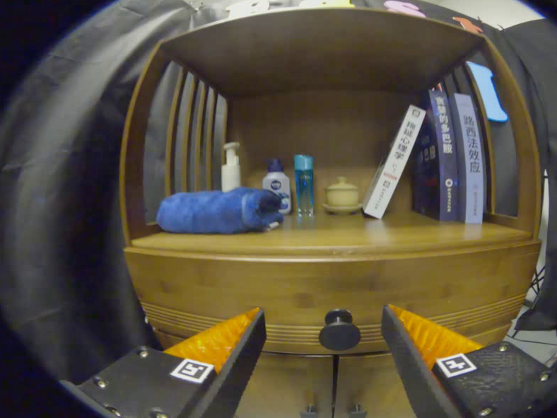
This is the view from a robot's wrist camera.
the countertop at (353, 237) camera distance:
9.6 inches.
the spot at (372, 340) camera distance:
7.7 inches.
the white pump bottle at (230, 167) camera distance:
19.6 inches.
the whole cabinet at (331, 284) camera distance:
8.1 inches.
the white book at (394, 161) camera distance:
14.0 inches.
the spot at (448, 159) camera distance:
11.6 inches.
